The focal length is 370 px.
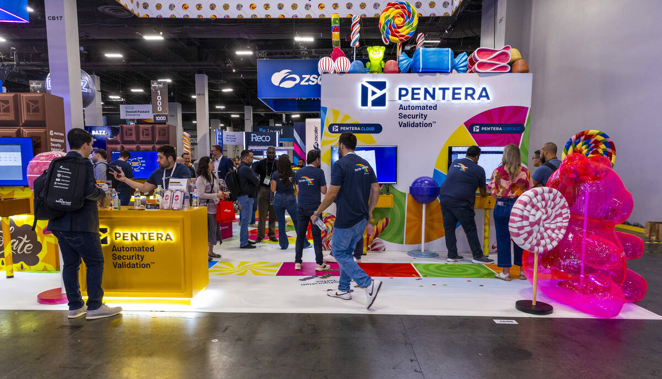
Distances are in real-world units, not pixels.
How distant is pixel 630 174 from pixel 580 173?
4495mm

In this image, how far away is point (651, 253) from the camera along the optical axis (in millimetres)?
5520

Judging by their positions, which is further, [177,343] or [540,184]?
[540,184]

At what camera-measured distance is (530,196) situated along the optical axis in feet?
10.6

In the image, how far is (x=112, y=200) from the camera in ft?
11.3

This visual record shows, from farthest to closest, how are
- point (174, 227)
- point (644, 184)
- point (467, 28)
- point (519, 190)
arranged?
1. point (467, 28)
2. point (644, 184)
3. point (519, 190)
4. point (174, 227)

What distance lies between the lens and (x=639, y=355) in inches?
102

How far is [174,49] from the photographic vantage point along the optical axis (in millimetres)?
14750

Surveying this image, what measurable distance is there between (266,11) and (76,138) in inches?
238

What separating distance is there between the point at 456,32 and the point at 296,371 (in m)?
11.5

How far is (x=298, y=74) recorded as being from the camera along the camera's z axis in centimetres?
696

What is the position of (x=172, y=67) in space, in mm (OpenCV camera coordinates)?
(-6260, -4812, 14523)

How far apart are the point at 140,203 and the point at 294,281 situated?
1.81 metres

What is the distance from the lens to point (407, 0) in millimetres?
7895

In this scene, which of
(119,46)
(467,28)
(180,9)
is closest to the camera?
(180,9)

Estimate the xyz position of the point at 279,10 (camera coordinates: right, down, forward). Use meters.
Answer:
(-1.11, -3.88, 7.99)

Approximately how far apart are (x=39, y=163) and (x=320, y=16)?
6327 millimetres

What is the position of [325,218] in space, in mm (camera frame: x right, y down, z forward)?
(-87, 429, 5504)

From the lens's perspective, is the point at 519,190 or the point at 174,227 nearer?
the point at 174,227

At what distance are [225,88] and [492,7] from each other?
14.1 metres

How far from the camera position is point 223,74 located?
659 inches

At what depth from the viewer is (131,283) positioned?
3432mm

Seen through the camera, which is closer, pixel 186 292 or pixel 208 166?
pixel 186 292
